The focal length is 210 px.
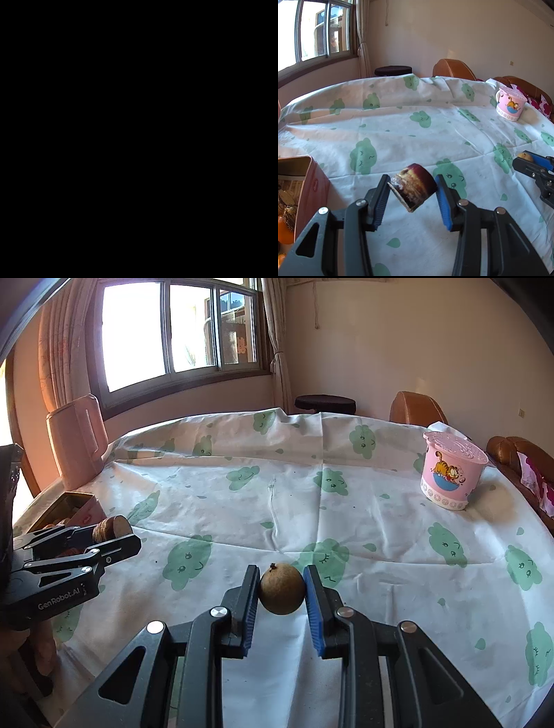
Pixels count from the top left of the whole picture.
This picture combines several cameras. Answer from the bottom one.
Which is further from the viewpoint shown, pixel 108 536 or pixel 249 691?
pixel 108 536

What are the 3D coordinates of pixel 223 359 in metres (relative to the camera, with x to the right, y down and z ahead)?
(-0.491, -1.360, 1.435)

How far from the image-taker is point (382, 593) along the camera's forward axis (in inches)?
5.77

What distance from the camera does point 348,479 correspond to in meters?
0.279

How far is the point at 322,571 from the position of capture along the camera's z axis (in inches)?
6.47

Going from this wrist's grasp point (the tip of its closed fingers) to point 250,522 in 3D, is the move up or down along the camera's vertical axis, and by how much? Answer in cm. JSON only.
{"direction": "up", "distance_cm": 3.1}

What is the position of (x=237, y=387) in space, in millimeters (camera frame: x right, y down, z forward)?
(-376, -1165, 1647)

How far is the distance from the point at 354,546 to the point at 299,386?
8.193ft

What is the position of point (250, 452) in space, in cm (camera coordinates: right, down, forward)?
(-4.9, -10.8, 34.3)

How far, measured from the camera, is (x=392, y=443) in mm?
303

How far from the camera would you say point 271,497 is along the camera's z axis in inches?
9.85

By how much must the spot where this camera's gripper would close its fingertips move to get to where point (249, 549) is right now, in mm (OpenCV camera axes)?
(-29, -7, 63)

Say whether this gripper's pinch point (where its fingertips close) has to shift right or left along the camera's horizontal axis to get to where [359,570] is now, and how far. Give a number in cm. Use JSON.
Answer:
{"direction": "right", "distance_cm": 6.5}

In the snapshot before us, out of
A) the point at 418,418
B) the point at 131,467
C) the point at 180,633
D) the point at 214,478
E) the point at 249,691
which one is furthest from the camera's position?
the point at 418,418

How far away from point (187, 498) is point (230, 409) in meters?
1.718

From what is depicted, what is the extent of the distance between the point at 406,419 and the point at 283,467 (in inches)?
40.79

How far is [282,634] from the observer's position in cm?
12.9

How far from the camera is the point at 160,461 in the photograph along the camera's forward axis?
1.152 ft

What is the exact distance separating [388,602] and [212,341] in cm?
205.0

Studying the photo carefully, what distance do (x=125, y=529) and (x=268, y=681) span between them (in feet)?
0.547

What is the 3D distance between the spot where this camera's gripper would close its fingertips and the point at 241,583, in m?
0.050

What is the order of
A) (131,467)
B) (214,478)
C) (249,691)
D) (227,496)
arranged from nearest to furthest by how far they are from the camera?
(249,691) < (227,496) < (214,478) < (131,467)

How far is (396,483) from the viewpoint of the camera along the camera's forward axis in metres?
0.270

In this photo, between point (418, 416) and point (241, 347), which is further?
point (241, 347)

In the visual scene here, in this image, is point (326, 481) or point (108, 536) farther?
point (326, 481)

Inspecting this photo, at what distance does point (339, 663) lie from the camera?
0.356 ft

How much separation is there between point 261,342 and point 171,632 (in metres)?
2.447
